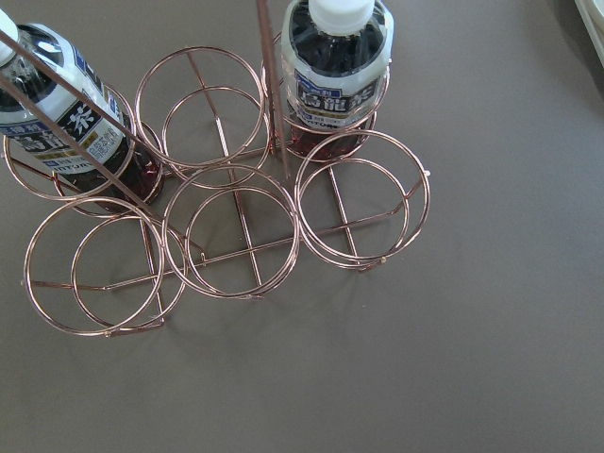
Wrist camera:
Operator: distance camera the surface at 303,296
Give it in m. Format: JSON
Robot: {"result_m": 0.384}
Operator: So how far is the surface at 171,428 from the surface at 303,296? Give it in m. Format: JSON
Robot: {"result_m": 0.154}
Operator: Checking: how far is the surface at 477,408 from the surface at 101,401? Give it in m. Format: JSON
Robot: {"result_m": 0.315}
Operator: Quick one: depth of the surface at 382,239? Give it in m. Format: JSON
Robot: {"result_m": 0.393}
